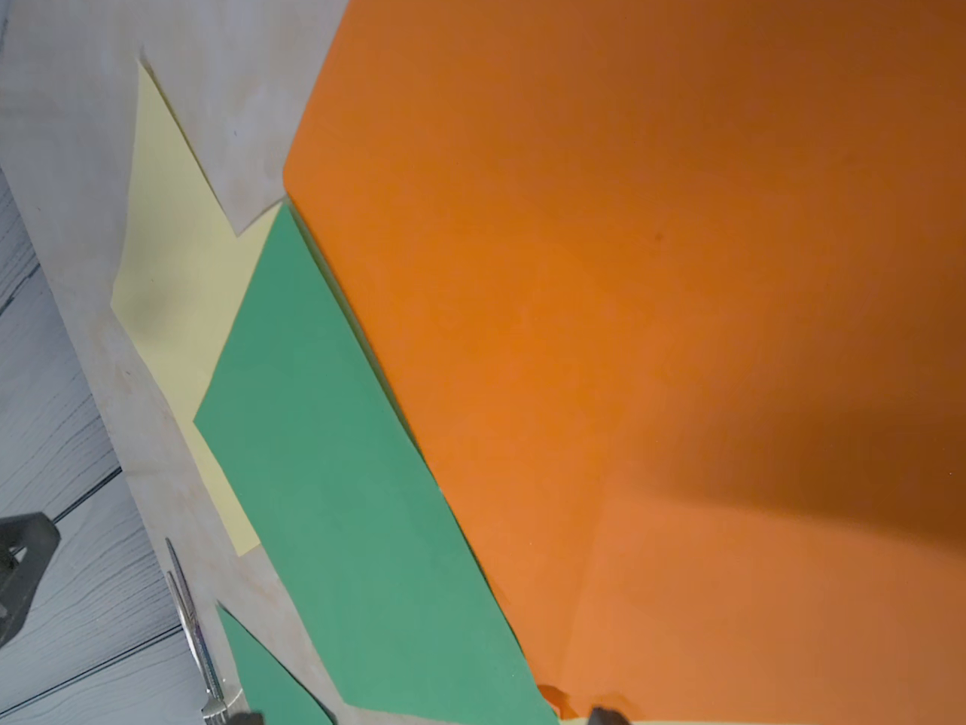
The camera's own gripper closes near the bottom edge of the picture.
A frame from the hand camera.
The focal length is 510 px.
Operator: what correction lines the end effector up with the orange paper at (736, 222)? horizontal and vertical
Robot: Right 5.4 centimeters, up 7.8 centimeters
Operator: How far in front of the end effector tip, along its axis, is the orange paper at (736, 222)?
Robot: About 3.3 centimeters
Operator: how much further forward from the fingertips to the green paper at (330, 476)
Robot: About 13.7 centimeters
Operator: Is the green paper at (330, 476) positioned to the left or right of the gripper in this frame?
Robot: Left
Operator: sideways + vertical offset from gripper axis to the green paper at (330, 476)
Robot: Left 4.7 centimeters, down 3.5 centimeters
